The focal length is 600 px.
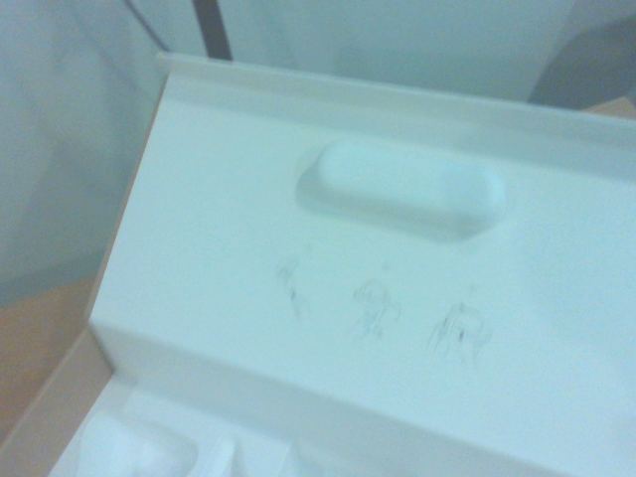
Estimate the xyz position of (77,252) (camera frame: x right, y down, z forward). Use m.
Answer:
(-0.410, 0.013, 1.042)

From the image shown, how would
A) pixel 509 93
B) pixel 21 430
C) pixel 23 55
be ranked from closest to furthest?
pixel 21 430, pixel 23 55, pixel 509 93

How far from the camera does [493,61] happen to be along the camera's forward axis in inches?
38.66

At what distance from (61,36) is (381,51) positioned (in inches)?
17.15

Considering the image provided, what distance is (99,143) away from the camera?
2.921 feet

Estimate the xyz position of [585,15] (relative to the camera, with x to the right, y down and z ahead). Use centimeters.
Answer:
(43.3, -36.9, 96.9)

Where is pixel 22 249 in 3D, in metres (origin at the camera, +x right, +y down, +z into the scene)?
(-0.480, 0.007, 0.995)

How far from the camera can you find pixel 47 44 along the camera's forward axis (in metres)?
0.752

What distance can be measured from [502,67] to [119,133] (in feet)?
2.029

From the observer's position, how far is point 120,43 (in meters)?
0.785

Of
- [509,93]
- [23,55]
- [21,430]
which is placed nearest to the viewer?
[21,430]

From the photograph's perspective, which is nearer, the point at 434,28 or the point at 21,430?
the point at 21,430

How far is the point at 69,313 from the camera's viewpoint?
589mm

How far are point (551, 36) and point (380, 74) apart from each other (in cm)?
29.6

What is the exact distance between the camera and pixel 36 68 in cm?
77.1

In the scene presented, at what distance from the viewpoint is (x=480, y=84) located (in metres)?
1.012

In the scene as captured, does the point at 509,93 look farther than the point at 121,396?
Yes

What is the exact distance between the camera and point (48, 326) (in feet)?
1.911

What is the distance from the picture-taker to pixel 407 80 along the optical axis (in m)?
0.953

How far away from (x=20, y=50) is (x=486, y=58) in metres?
0.678

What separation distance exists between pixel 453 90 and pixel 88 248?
0.674 metres

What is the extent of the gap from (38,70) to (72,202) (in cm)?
24.1

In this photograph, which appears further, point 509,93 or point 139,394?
point 509,93
